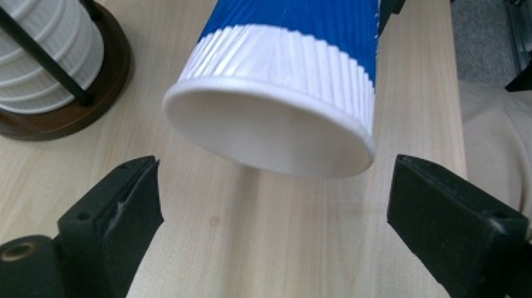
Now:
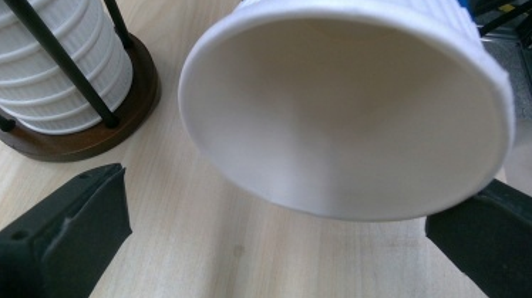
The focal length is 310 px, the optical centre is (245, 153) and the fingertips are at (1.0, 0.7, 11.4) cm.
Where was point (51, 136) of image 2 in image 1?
[25, 116]
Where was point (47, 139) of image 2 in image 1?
[21, 119]
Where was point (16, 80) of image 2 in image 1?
out of view
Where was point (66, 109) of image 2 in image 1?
[36, 90]
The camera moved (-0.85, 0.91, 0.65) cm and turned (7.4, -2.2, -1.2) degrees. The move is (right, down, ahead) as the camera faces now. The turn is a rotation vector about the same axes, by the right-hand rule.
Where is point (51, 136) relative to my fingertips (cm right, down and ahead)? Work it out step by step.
Same point in image 1: (25, 116)
Lens distortion: small
Without the rotation = (25, 116) rotated by (-7.4, 2.2, 1.2) degrees = (44, 152)
Disparity in y = 152 - 136 = 16 px
Pixels from centre = 152 - 153 = -1 px
Depth = (focal length * move down - pixels from centre * move ahead) / disparity = (310 * 0.91 - (-1) * 0.65) / 16 = (282.1 - (-0.65)) / 16 = 282.75 / 16 = 17.7 cm
Right of the camera = (x - centre x) * depth / focal length = (51 - 245) * 17.7 / 310 = -11.1 cm
Down from the camera = (y - centre y) * depth / focal length = (136 - 153) * 17.7 / 310 = -1.0 cm
Offset = (right, down, depth) - fingertips = (-11.1, -1.0, 17.7) - (1.0, 0.7, 11.4) = (-12.1, -1.7, 6.3) cm
Between the fingers? no
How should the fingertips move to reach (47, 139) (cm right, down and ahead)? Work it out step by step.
Same point in image 1: (21, 119)
Lens distortion: small
Without the rotation = (21, 119) rotated by (-7.4, 2.2, 1.2) degrees = (40, 155)
Disparity in y = 155 - 139 = 16 px
Pixels from centre = 155 - 153 = 2 px
Depth = (focal length * move down - pixels from centre * move ahead) / disparity = (310 * 0.91 - 2 * 0.65) / 16 = (282.1 - 1.3) / 16 = 280.8 / 16 = 17.6 cm
Right of the camera = (x - centre x) * depth / focal length = (47 - 245) * 17.6 / 310 = -11.2 cm
Down from the camera = (y - centre y) * depth / focal length = (139 - 153) * 17.6 / 310 = -0.8 cm
Offset = (right, down, depth) - fingertips = (-11.2, -0.8, 17.6) - (1.0, 0.7, 11.4) = (-12.2, -1.5, 6.2) cm
Between the fingers? no
